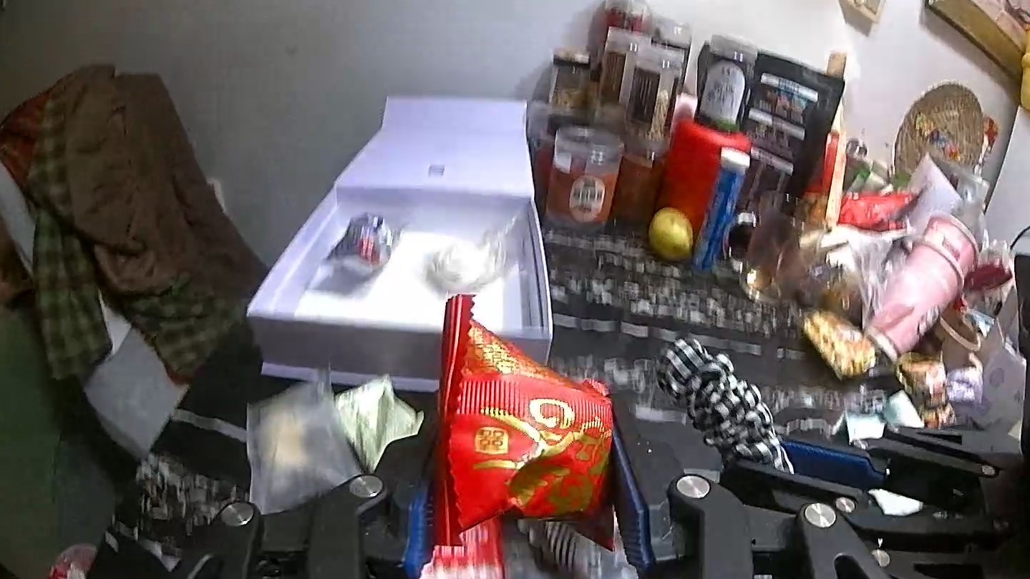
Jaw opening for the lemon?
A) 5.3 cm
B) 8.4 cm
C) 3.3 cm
A)
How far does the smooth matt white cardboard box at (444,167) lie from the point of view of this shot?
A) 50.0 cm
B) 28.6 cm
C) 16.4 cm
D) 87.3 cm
A)
